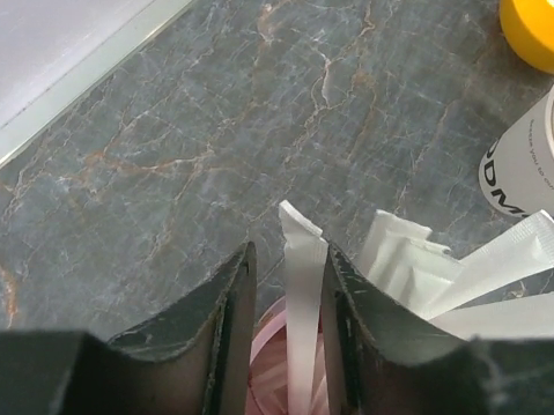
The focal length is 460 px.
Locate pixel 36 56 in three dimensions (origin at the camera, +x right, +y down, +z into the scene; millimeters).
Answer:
(-173, -109, 328)

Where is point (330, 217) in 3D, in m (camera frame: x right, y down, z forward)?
(0.039, 0.007, 0.330)

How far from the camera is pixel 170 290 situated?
0.320 meters

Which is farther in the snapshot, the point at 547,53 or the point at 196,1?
the point at 196,1

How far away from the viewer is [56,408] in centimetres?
3.2

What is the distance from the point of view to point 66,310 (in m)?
0.316

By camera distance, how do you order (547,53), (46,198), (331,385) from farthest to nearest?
1. (46,198)
2. (547,53)
3. (331,385)

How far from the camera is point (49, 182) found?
33.1 cm

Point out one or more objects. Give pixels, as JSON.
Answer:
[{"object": "white paper-wrapped straw", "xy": [304, 310]}]

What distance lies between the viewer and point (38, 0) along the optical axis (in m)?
0.294

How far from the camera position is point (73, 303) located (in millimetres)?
317

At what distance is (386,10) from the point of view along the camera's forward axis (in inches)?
14.15

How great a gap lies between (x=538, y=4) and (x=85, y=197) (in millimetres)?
366

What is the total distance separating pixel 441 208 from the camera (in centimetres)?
33.3

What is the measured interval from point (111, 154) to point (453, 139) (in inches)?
10.14

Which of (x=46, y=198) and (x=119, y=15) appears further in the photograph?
(x=119, y=15)

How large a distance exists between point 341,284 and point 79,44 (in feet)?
1.071
